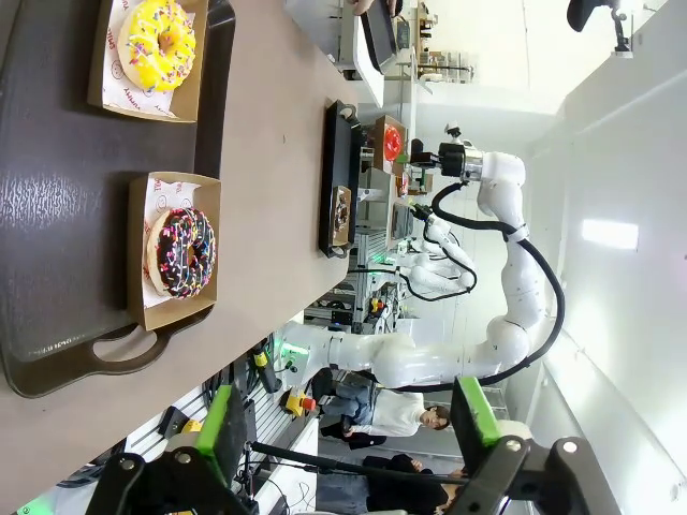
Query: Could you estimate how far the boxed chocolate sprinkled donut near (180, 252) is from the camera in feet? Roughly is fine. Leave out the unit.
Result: 1
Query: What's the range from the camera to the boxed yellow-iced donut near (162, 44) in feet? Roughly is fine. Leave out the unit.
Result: 1
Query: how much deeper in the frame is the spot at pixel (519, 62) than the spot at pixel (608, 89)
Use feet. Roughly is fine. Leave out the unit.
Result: 4
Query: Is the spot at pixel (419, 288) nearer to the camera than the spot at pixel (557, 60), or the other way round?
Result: spot at pixel (419, 288)
